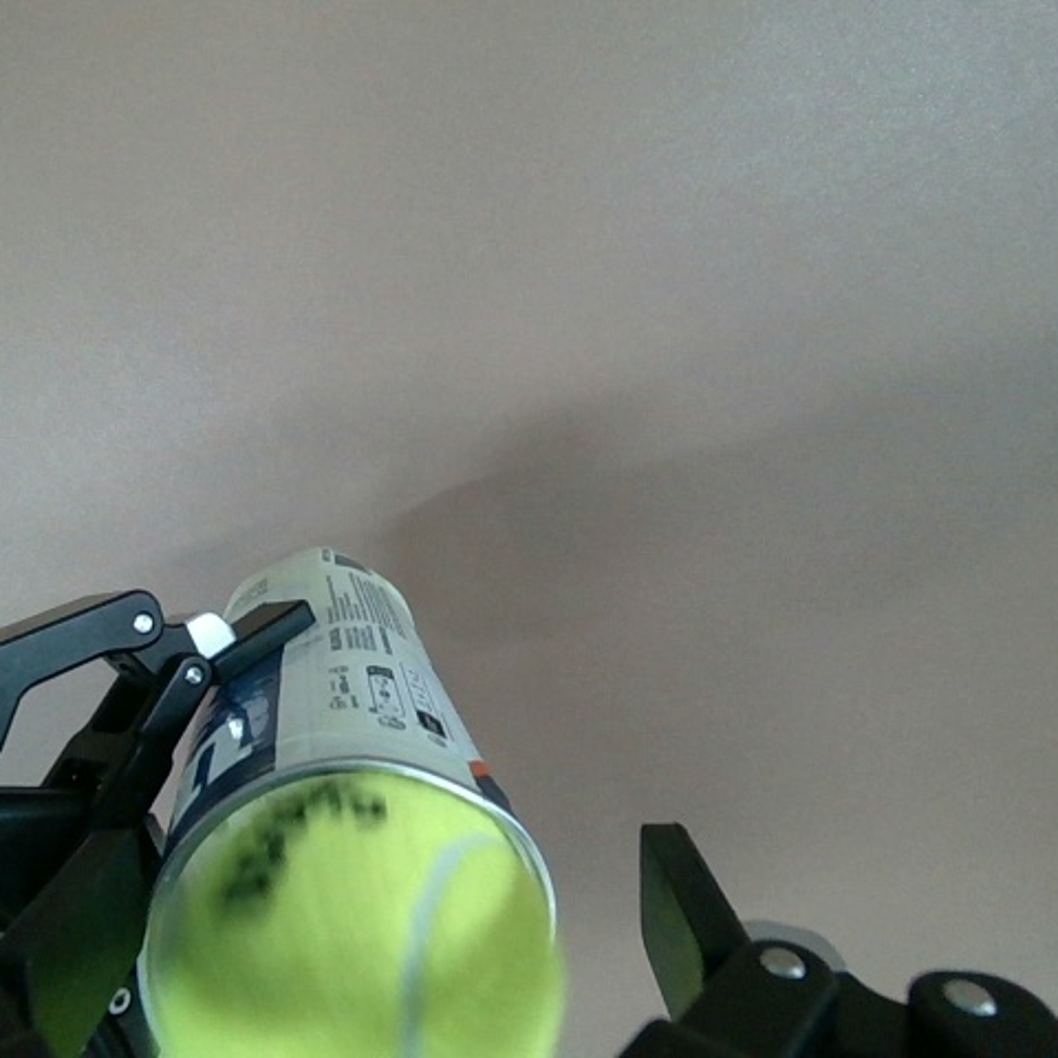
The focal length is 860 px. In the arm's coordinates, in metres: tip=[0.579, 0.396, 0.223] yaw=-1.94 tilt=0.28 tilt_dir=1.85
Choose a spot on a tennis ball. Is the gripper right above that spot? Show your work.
Tennis ball: at (358, 915)
Going straight down, the gripper lands at: (392, 843)
Offset right in the image ≈ -0.001 m
Offset up in the image ≈ -0.001 m
Image right, in the arm's axes = (cos(yaw), sin(yaw)) = (cos(-1.94), sin(-1.94)) = (-0.361, -0.933)
Image up, in the arm's axes = (-sin(yaw), cos(yaw)) = (0.933, -0.361)
Move = offset right · image right + offset up · image up = -0.001 · (-0.361, -0.933) + (-0.001) · (0.933, -0.361) = (-0.001, 0.001) m
Goal = tip + move = (0.579, 0.396) + (-0.001, 0.001) = (0.578, 0.397) m
Length of the move = √((-0.001)² + 0.001²) = 0.001 m
Lined up (within 0.02 m)? 0.001 < 0.02, so yes
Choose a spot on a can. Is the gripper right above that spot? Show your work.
Can: at (347, 699)
Going straight down, the gripper lands at: (392, 843)
Offset right in the image ≈ -0.013 m
Offset up in the image ≈ 0.023 m
Image right, in the arm's axes = (cos(yaw), sin(yaw)) = (cos(-1.94), sin(-1.94)) = (-0.361, -0.933)
Image up, in the arm's axes = (-sin(yaw), cos(yaw)) = (0.933, -0.361)
Move = offset right · image right + offset up · image up = -0.013 · (-0.361, -0.933) + 0.023 · (0.933, -0.361) = (0.026, 0.004) m
Goal = tip + move = (0.579, 0.396) + (0.026, 0.004) = (0.605, 0.400) m
Length of the move = √(0.026² + 0.004²) = 0.026 m
Lined up (within 0.02 m)? 0.026 ≥ 0.02, so no
